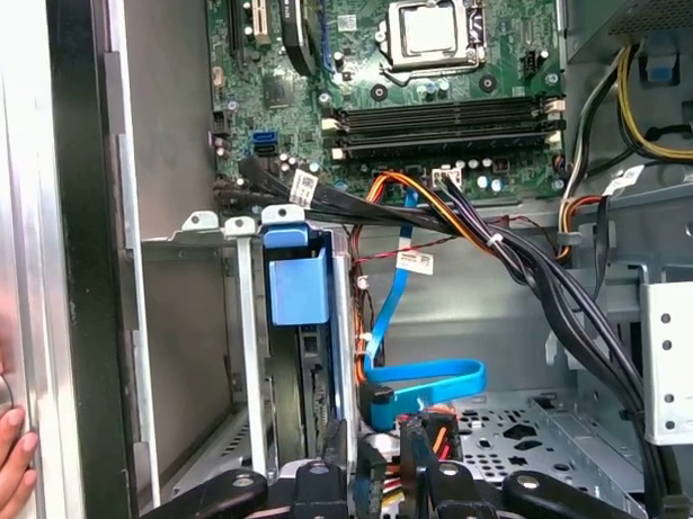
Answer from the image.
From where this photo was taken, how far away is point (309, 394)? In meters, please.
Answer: 0.184m
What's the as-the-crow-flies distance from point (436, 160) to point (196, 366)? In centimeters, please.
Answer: 20.7cm
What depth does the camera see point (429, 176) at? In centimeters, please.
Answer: 30.1cm
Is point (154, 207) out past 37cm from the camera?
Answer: Nope
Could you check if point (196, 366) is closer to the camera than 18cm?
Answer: Nope
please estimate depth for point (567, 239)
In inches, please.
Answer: 11.0in
